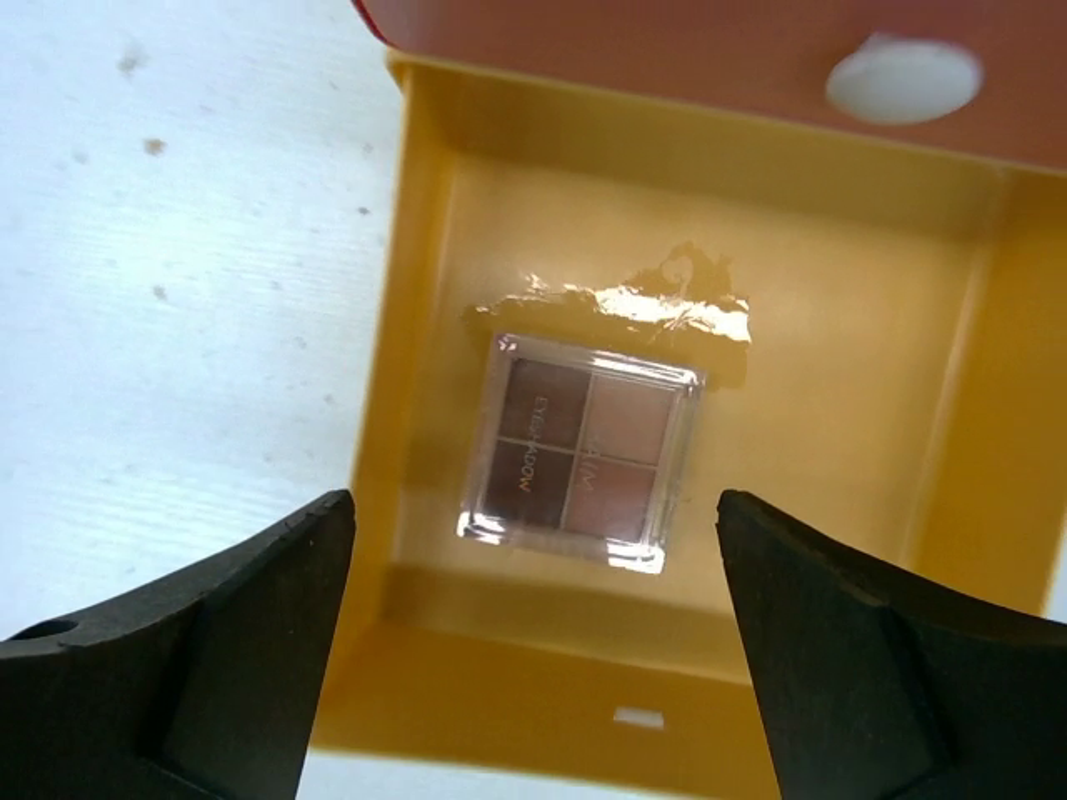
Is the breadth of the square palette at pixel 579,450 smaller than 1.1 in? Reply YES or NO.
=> NO
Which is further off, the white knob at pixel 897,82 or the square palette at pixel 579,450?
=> the square palette
